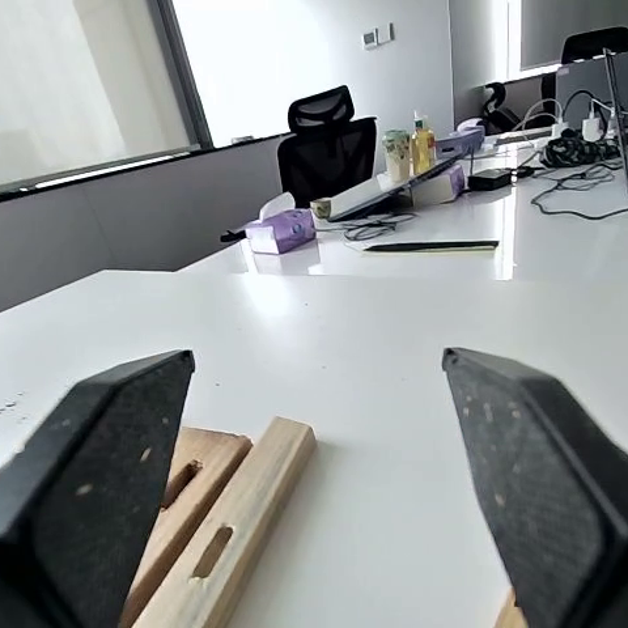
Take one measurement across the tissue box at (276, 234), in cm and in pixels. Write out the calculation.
Actual span ≈ 14.1 cm
Edges: (248, 244), (312, 222)
Apparent span = √((312 − 248)² + (244 − 222)²) = 68 px
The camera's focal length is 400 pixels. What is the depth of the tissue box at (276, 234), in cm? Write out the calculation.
Distance from the camera = focal length × actual span ÷ apparent span = 400 × 14.1 ÷ 68 = 82.9 cm
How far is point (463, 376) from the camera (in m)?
0.09
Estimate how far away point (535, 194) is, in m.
0.80
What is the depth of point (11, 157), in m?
1.37
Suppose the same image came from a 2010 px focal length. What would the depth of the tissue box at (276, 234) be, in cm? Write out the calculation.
Distance from the camera = focal length × actual span ÷ apparent span = 2010 × 14.1 ÷ 68 = 416.8 cm
